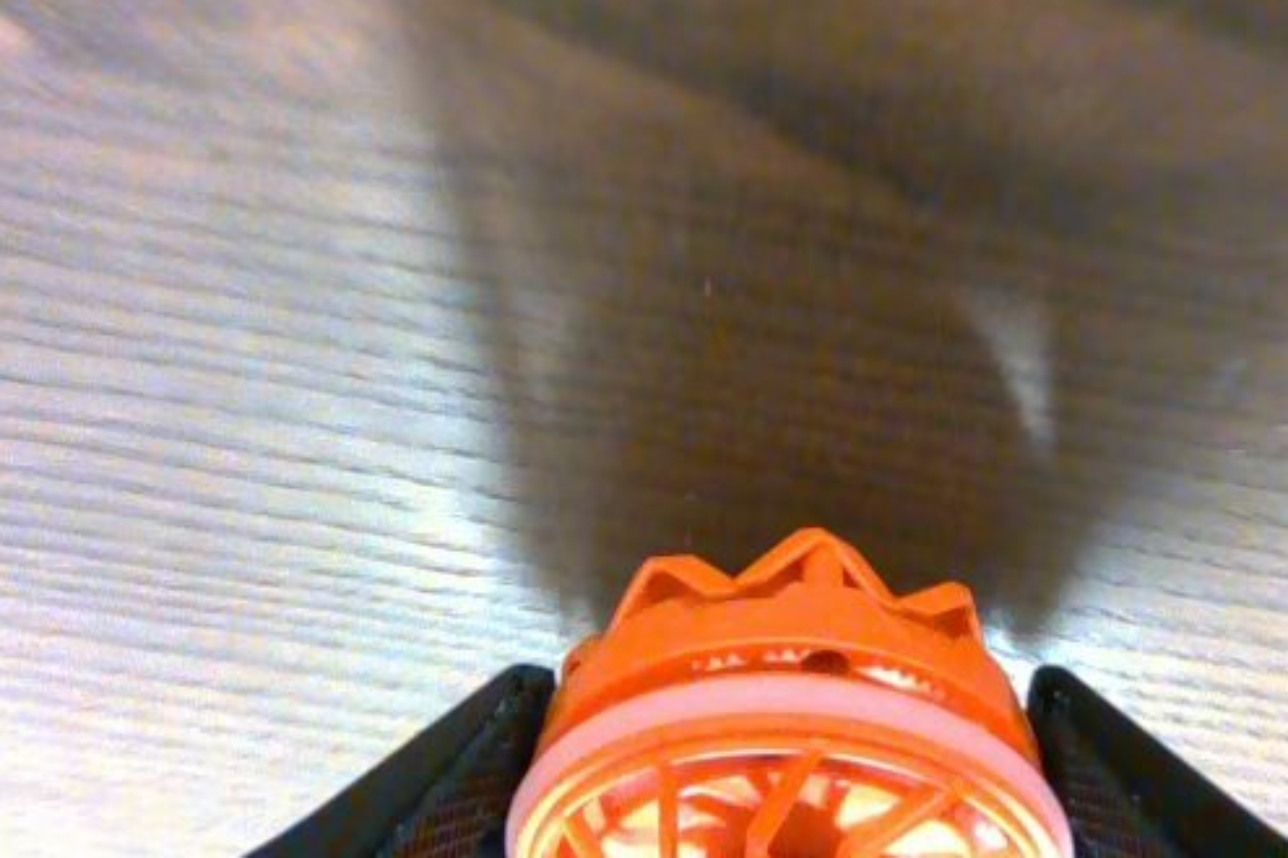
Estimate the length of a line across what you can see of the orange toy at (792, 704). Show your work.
Actual size ≈ 4.3 cm
Endpoints: (552, 704), (1016, 704)
Apparent size = 1016 - 552 = 464 px
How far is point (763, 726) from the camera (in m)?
0.068
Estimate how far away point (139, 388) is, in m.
0.091
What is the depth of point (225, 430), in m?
0.093
